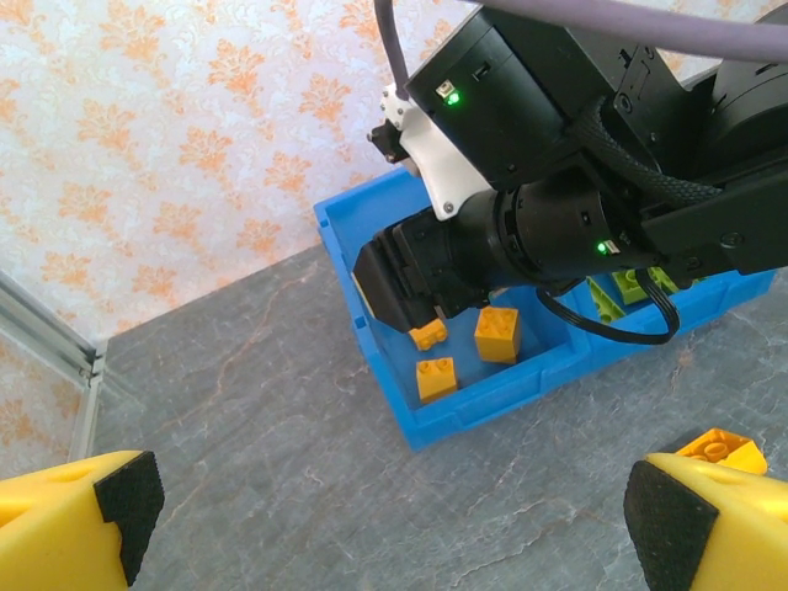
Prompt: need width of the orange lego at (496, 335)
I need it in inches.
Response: 1.5

